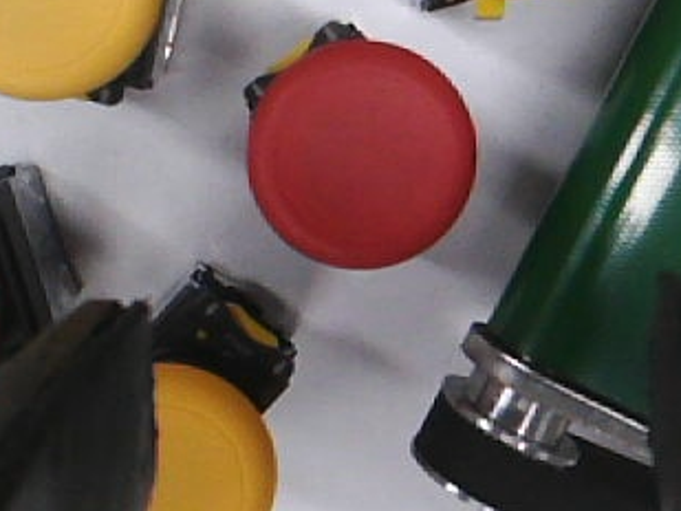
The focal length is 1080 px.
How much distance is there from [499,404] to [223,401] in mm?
47

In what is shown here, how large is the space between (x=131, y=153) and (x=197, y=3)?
38 millimetres

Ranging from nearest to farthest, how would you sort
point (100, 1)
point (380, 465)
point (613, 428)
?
1. point (100, 1)
2. point (613, 428)
3. point (380, 465)

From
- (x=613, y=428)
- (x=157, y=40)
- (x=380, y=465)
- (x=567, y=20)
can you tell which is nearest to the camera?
(x=613, y=428)

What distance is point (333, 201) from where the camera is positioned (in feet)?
0.59

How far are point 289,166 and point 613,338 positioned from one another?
64 mm

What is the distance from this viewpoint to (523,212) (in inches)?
10.06

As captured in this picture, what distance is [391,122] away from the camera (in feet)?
0.58

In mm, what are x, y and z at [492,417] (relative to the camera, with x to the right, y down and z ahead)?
(27, 28, 193)

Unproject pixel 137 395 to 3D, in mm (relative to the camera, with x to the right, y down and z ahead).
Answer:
(-21, 14, 117)

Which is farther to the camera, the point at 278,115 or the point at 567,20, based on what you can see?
the point at 567,20

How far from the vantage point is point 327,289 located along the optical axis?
0.845ft

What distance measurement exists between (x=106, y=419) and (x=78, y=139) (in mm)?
153

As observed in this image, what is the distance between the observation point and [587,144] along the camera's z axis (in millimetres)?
194

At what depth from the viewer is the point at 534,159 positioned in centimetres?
25.3

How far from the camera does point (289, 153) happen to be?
178mm

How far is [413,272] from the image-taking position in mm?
258

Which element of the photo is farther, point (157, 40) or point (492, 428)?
point (157, 40)

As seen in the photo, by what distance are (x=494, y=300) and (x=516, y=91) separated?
50 mm

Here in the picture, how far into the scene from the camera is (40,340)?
0.11 m

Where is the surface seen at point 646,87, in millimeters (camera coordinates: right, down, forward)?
(54, -29, 186)

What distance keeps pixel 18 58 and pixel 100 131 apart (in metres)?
0.08

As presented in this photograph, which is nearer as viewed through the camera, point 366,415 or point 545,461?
point 545,461
